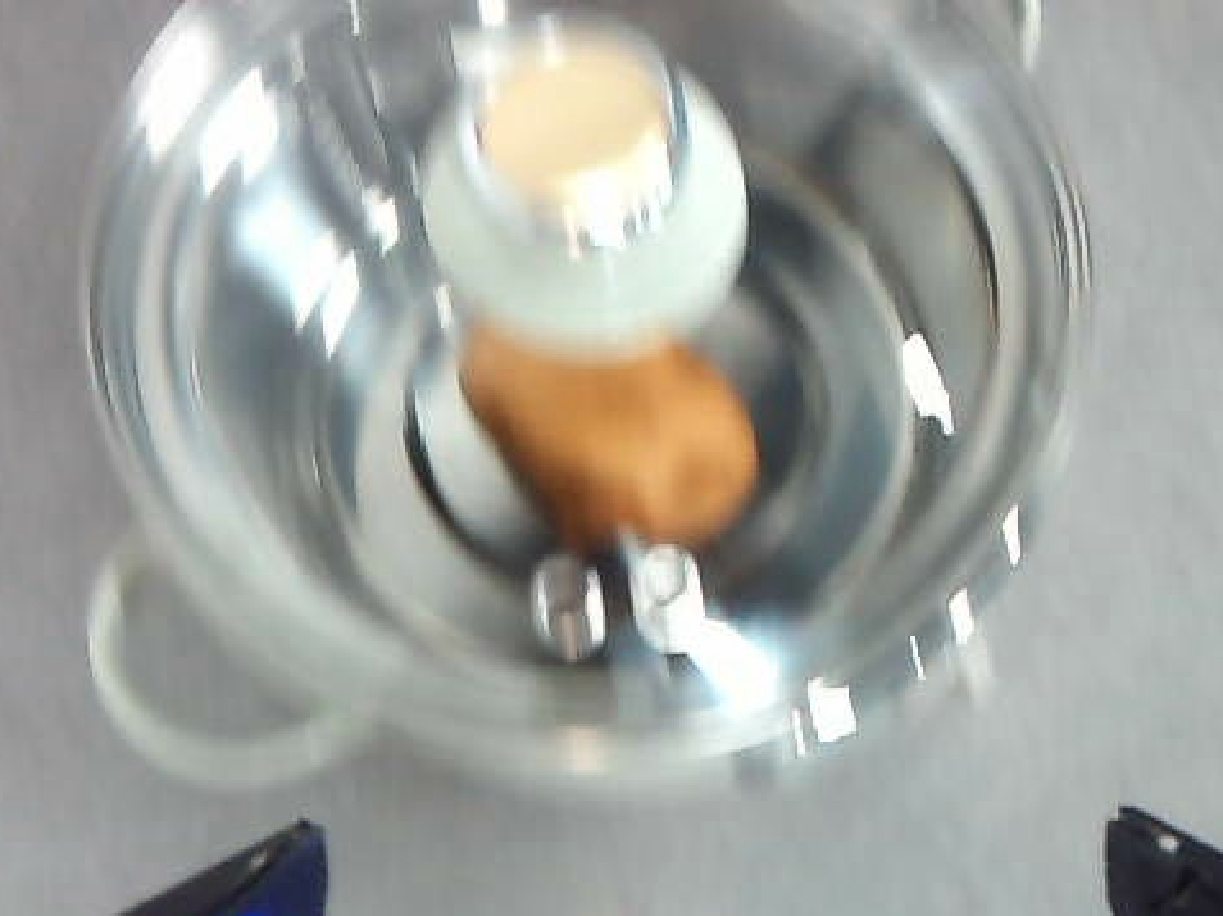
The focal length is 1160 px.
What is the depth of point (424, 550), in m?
0.361
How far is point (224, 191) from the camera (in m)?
0.308
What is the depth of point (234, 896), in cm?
10.9
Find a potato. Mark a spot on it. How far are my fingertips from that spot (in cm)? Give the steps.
Where the fingertips would meet: pixel (718, 852), depth ≈ 13.3 cm
Potato: pixel (608, 440), depth ≈ 31.4 cm
Ahead = object depth − fingertip depth = 31.4 − 13.3 = 18.1 cm
Right of the fingertips ≈ -3.0 cm
Down from the fingertips ≈ -7.5 cm
Straight-line distance = √(ahead² + right² + down²) = √(18.1² + (-3.0)² + (-7.5)²) = 19.8 cm
